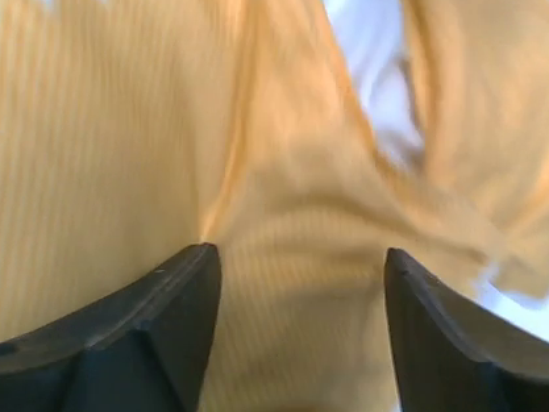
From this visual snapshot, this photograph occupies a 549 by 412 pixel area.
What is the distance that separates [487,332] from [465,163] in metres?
0.101

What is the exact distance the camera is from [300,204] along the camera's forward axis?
137mm

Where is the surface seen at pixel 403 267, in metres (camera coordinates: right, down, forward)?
(0.031, 0.015, 0.123)

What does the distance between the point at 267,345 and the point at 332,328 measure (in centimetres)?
1.9

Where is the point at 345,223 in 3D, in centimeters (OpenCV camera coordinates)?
(2.0, 0.5, 14.3)

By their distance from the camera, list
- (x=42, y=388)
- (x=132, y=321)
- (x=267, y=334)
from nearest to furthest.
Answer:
1. (x=42, y=388)
2. (x=132, y=321)
3. (x=267, y=334)

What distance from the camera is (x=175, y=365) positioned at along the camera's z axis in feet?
0.365

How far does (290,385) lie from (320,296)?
23 millimetres

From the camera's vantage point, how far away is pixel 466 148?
174 mm

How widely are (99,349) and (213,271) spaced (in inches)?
2.91

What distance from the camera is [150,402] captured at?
0.096m

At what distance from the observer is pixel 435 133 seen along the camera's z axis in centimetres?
17.1

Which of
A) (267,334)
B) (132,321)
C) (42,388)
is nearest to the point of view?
(42,388)

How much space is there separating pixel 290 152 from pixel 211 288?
4.4cm

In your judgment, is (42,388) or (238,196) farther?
(238,196)

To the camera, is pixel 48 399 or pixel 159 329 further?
pixel 159 329

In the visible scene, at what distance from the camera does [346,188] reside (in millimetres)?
141

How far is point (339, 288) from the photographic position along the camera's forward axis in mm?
139

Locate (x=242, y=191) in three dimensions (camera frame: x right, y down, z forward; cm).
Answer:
(-0.8, -0.4, 12.9)

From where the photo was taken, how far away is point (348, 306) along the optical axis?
0.140 metres

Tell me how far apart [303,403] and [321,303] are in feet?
0.084

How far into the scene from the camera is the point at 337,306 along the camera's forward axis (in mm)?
138

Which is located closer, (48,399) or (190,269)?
(48,399)
